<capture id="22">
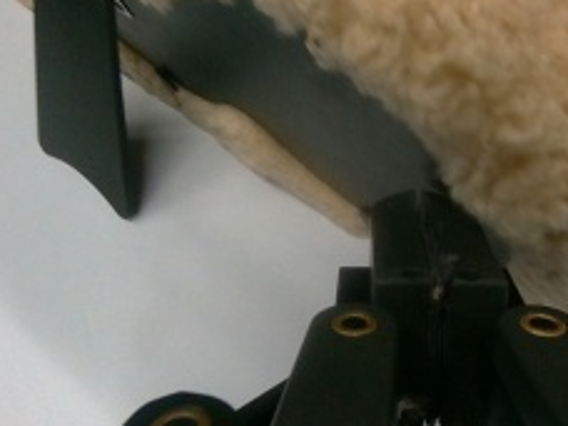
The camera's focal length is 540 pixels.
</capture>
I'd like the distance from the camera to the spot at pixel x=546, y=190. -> ~5.9 centimeters
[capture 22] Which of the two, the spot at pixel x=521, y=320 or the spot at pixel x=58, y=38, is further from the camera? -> The spot at pixel x=58, y=38
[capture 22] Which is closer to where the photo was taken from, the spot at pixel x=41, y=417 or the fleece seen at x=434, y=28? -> The fleece seen at x=434, y=28
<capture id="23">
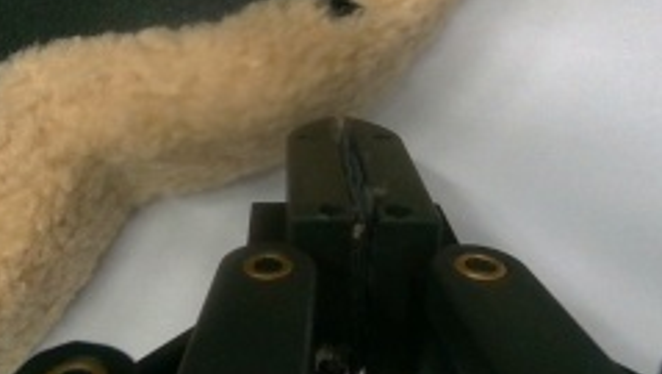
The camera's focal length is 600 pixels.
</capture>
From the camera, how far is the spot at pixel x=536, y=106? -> ~12.8 centimeters
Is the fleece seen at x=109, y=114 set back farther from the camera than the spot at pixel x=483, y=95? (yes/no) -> No
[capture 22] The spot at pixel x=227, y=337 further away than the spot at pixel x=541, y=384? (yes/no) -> Yes
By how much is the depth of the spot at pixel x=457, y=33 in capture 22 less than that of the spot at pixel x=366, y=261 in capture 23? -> 2.3 centimeters
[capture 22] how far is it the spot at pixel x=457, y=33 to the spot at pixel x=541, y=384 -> ~4.0 centimeters
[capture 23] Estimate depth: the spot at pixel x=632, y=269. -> ~11.7 centimeters
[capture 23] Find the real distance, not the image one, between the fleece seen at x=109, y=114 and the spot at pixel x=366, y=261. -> ~5.0 centimeters
